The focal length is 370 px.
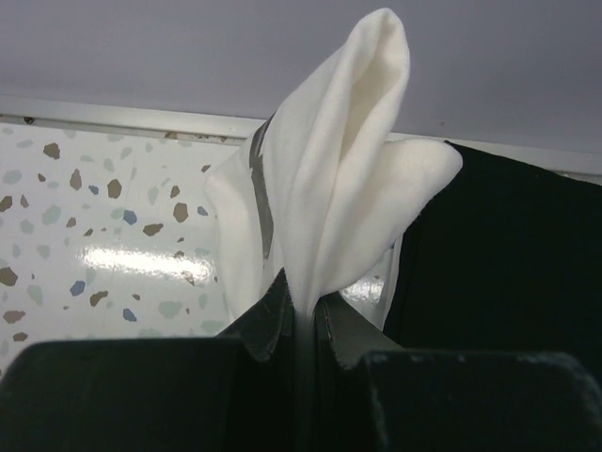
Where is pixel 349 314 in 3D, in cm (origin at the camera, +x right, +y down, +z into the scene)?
(1.1, 2.2, 9.6)

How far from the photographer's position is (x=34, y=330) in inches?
13.38

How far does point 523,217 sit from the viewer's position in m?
0.291

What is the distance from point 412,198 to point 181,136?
0.994ft

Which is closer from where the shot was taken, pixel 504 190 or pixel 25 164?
pixel 504 190

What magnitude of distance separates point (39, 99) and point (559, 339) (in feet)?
1.693

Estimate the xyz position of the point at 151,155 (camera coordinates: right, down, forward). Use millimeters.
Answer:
(-152, -73, 356)

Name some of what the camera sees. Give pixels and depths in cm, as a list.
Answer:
- black t-shirt (499, 255): 29.0 cm
- white t-shirt (339, 180): 11.0 cm

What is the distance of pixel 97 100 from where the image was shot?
1.163ft

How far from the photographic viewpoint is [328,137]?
108 mm

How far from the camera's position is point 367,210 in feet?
0.389

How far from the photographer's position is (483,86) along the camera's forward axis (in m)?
0.262

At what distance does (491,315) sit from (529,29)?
197 millimetres

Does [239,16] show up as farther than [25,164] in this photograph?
No

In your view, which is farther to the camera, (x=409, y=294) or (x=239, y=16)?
(x=409, y=294)

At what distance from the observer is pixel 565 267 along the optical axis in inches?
11.28

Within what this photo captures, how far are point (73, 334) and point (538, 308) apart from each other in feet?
1.314

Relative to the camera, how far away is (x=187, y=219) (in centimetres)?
34.7
